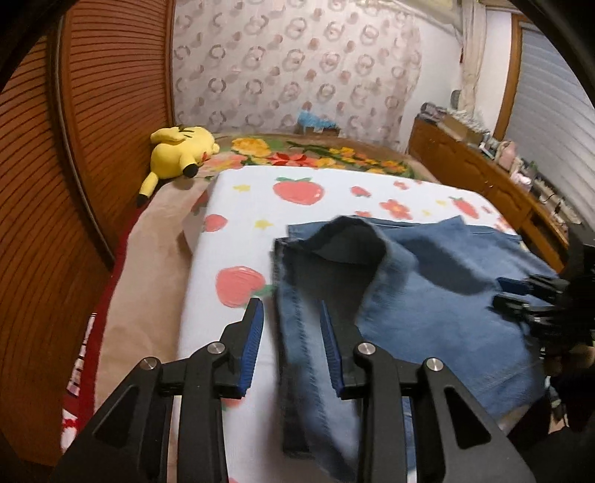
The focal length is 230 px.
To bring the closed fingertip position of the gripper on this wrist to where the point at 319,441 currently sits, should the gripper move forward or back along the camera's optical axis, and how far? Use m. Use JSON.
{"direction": "back", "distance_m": 0.032}

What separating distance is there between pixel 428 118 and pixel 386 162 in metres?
1.034

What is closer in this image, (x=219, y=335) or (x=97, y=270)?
(x=219, y=335)

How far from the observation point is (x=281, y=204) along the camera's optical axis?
0.951ft

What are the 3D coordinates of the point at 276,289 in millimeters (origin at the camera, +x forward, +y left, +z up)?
(197, 12, -33)

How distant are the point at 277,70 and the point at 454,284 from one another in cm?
187.9

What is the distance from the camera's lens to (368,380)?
0.063 metres

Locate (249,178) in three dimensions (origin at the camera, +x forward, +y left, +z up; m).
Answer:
(0.329, 0.061, 0.108)

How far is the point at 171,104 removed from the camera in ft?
2.602

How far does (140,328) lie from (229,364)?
15.96 inches

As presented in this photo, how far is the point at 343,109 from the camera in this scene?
5.436ft

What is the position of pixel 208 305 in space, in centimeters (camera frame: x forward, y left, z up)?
(17.8, 6.8, -4.5)

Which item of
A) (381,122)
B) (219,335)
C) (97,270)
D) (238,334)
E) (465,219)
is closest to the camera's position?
(238,334)

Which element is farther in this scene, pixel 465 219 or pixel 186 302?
pixel 465 219

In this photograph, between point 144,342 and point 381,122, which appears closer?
point 144,342

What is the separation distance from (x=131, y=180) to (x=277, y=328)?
29.03 inches

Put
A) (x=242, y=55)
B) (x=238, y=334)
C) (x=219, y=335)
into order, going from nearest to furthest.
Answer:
(x=238, y=334) → (x=219, y=335) → (x=242, y=55)

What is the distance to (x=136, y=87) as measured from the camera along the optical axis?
490 millimetres

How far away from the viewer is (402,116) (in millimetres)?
1665

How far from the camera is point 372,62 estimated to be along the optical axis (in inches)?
52.08

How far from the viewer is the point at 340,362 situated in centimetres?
7.4

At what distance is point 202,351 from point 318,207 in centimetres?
24.7

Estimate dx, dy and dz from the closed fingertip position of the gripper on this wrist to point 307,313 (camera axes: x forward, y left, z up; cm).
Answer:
(3.5, -1.3, -1.1)

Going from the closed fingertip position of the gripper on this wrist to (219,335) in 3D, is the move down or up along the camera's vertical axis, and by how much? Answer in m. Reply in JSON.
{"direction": "down", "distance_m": 0.030}

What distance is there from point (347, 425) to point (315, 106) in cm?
202.2

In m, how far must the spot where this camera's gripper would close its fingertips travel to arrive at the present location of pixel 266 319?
0.054

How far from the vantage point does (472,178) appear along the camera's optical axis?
3.961 feet
